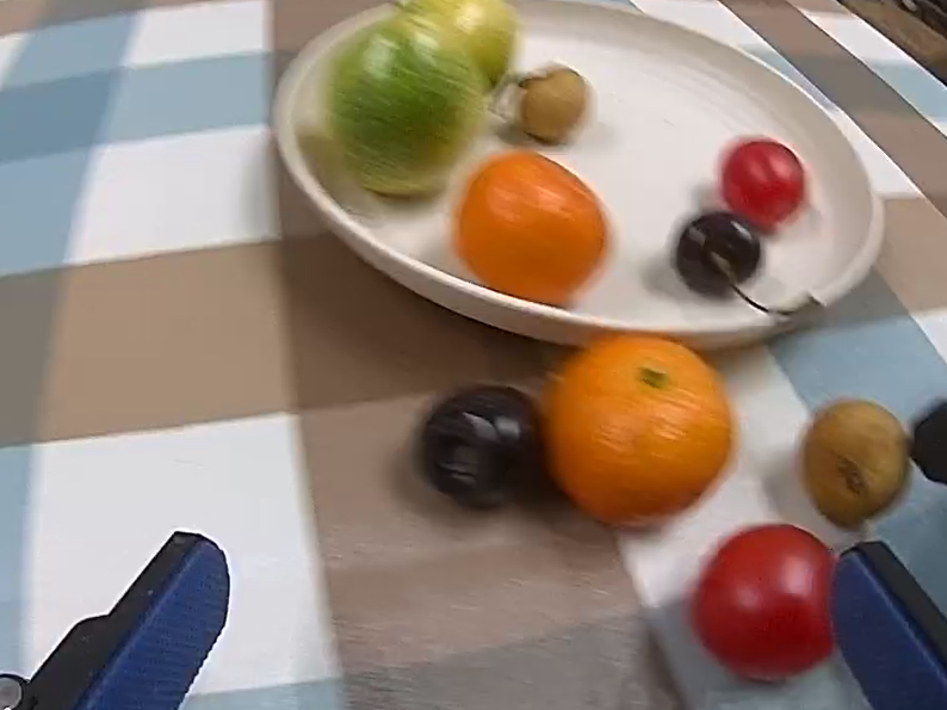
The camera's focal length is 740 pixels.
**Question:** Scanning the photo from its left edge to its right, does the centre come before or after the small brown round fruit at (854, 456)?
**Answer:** Before.

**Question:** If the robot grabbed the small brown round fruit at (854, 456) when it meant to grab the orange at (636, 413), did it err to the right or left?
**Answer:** Right.

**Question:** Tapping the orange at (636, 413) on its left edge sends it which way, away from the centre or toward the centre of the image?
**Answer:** Away from the centre.

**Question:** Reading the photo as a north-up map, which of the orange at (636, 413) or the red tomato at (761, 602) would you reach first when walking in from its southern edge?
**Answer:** The red tomato.

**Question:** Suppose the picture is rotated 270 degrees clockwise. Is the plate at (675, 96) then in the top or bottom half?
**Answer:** Top.

